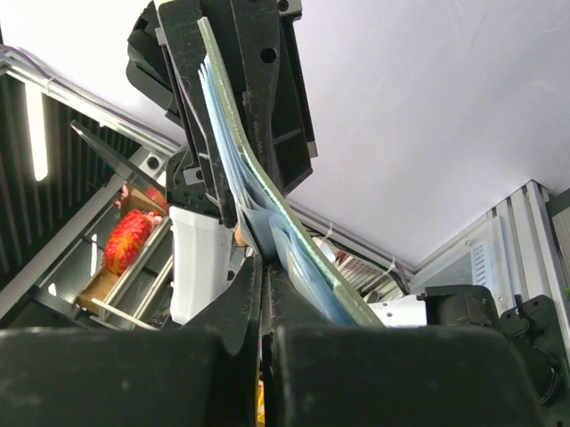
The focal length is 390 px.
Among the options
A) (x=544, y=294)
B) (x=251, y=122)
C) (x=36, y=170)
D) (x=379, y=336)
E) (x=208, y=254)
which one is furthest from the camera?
(x=36, y=170)

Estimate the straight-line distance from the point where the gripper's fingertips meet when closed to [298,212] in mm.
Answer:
627

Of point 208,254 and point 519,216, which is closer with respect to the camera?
point 208,254

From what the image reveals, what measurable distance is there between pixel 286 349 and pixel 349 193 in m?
0.70

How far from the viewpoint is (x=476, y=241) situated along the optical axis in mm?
654

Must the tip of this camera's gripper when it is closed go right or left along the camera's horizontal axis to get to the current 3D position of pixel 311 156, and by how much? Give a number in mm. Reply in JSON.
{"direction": "right", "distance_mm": 24}

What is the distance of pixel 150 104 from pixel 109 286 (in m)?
3.35

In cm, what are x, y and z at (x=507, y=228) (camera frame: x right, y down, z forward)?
(34.0, 2.3, 60.2)

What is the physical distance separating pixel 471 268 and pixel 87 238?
4.26 m

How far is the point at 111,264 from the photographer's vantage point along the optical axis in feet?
11.92

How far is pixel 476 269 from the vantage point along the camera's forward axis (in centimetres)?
61.5

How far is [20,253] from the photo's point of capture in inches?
136.77

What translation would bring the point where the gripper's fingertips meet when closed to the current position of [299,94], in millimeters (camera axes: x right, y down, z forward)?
(17, -85, 64)

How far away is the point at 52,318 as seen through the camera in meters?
3.65

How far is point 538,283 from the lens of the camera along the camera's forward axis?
0.49 meters

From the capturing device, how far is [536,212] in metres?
0.56

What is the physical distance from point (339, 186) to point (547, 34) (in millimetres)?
367

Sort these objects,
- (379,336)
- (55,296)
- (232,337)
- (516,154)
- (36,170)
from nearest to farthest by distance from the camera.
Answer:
1. (379,336)
2. (232,337)
3. (516,154)
4. (36,170)
5. (55,296)

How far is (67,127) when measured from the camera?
10.712 feet

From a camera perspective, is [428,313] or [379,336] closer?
[379,336]

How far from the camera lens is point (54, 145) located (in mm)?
3218

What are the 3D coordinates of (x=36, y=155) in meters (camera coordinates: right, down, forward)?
(-1.957, -0.459, 2.930)

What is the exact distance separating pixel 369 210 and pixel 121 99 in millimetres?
514

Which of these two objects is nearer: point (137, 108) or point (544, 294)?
point (544, 294)

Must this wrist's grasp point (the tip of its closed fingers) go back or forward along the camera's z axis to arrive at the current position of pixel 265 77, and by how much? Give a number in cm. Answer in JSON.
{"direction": "forward", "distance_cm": 2.6}

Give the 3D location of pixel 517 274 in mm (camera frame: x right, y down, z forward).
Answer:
(316, 83, 534)

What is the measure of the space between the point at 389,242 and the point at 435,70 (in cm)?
35.6
